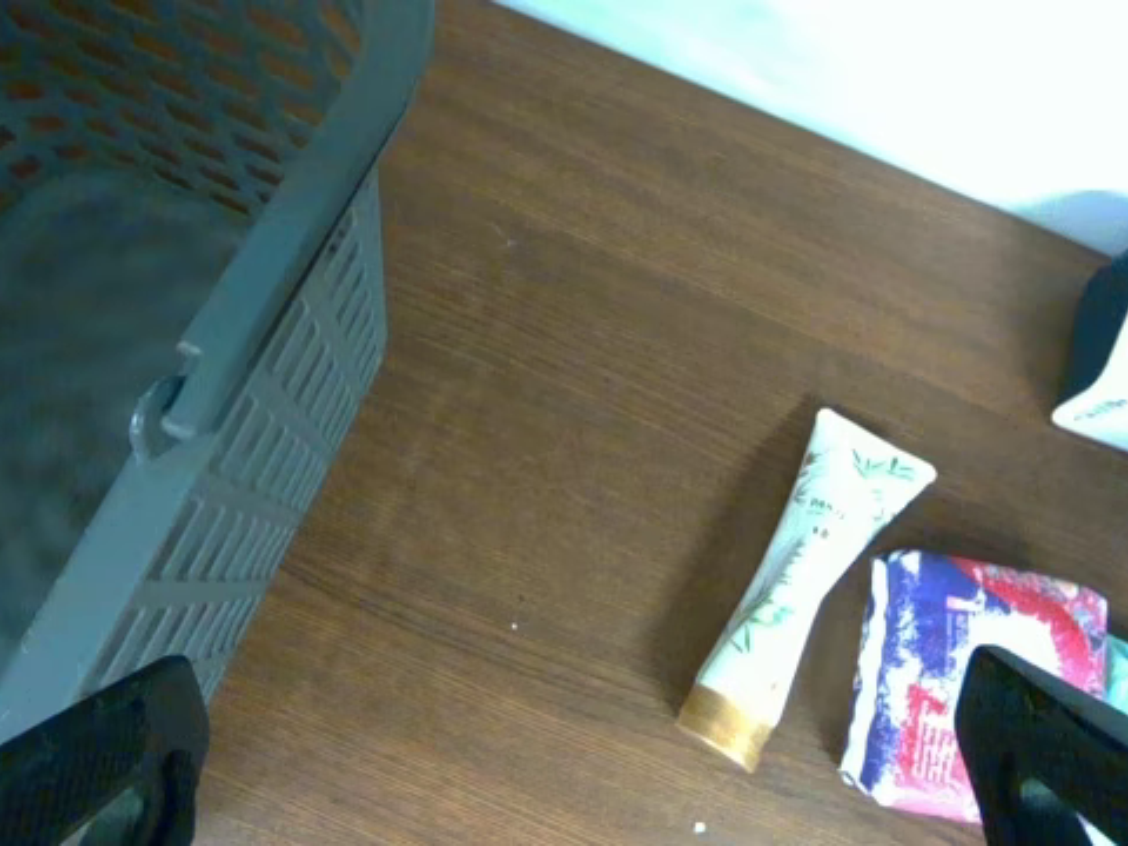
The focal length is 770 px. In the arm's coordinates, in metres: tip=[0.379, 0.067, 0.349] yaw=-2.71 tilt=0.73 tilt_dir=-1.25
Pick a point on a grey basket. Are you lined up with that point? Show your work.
Grey basket: at (111, 309)
Where the gripper would land, going straight down: (517, 645)
Offset right in the picture ≈ -0.236 m
Offset up in the picture ≈ 0.179 m
Picture right, in the arm's axes = (cos(yaw), sin(yaw)) = (cos(-2.71), sin(-2.71)) = (-0.908, -0.418)
Picture up, in the arm's axes = (-sin(yaw), cos(yaw)) = (0.418, -0.908)
Move = offset right * picture right + offset up * picture up = -0.236 * (-0.908, -0.418) + 0.179 * (0.418, -0.908) = (0.289, -0.064) m
Goal = tip + move = (0.379, 0.067) + (0.289, -0.064) = (0.668, 0.003) m
Length of the move = sqrt(0.289^2 + (-0.064)^2) = 0.296 m
Lined up (within 0.02 m)? 0.296 >= 0.02, so no
